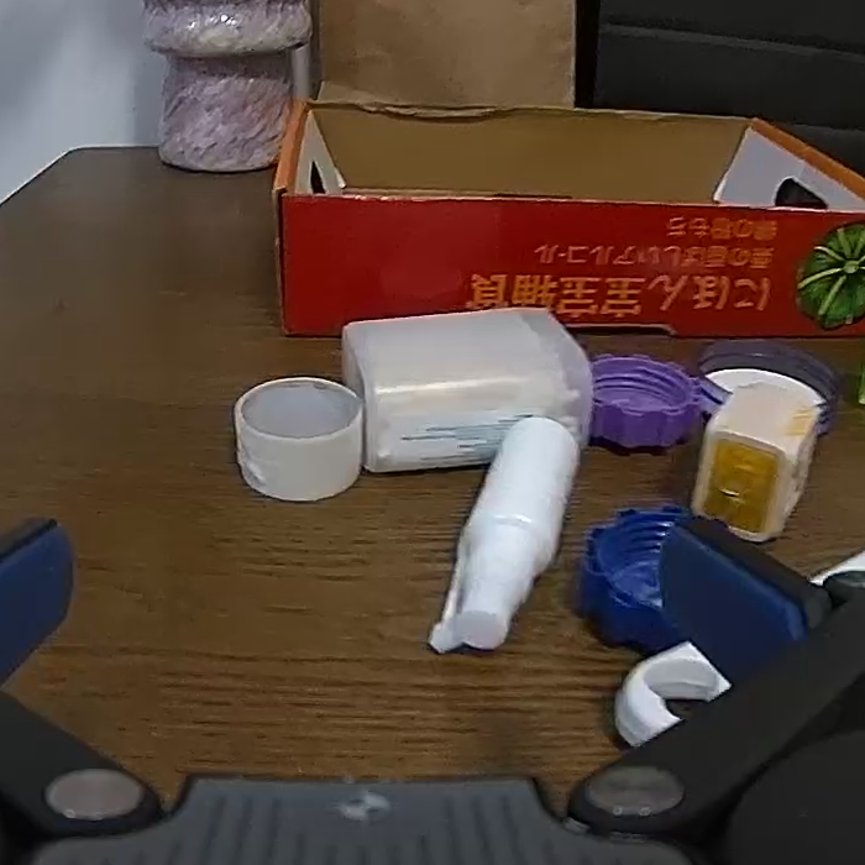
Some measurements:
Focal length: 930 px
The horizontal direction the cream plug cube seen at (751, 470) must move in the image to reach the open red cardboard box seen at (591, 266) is left.
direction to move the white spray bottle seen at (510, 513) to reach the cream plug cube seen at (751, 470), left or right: right
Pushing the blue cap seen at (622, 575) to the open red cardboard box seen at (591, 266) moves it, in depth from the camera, farther
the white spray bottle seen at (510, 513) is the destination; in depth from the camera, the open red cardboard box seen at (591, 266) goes closer
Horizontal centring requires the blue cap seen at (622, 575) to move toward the left.
